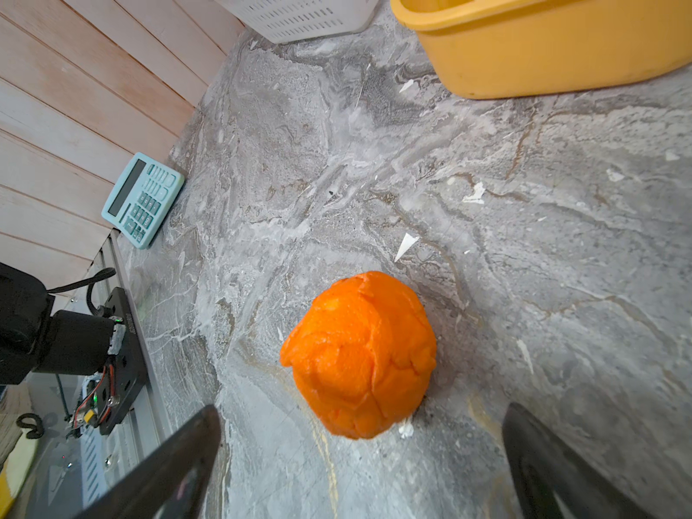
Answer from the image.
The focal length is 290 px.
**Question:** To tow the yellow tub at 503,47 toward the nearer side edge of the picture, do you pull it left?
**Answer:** No.

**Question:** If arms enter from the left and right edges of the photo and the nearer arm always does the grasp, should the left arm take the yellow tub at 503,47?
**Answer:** No.

